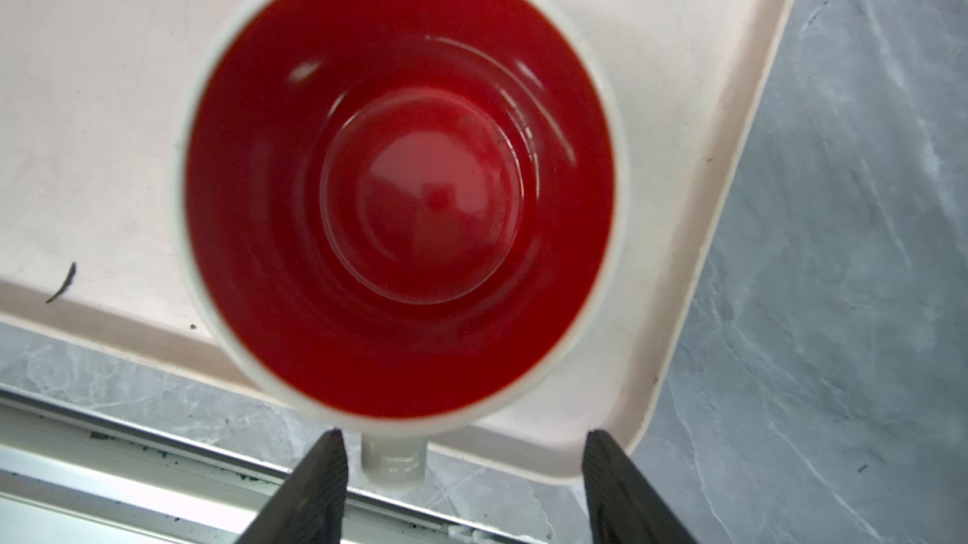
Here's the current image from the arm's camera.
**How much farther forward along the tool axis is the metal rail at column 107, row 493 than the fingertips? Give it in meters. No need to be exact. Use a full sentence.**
Along where the gripper points, the separation between its tips and the metal rail at column 107, row 493 is 0.03m.

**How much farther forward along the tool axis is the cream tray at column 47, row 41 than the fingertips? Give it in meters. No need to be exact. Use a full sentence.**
Along where the gripper points, the separation between its tips and the cream tray at column 47, row 41 is 0.09m.

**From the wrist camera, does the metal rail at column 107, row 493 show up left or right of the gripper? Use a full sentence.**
To center on the metal rail at column 107, row 493, the arm must translate left.

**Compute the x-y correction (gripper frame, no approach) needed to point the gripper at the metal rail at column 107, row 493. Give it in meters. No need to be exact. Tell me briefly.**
Move 0.14m left and 0.07m down.

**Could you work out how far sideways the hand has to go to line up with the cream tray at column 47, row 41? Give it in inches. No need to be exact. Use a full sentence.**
The lateral offset of the cream tray at column 47, row 41 from the gripper fingertips is 6in left.

